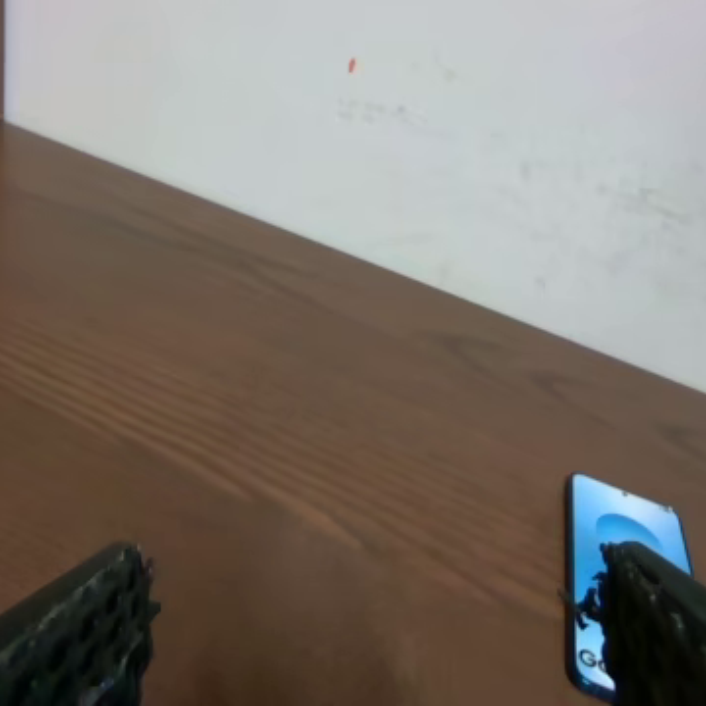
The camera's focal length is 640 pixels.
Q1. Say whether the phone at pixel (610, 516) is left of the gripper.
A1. nope

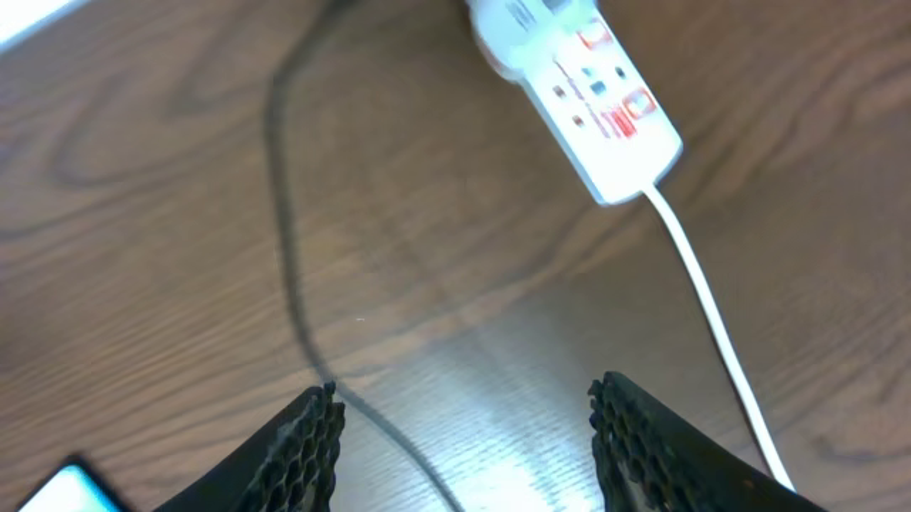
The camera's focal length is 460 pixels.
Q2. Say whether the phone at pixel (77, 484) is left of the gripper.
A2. yep

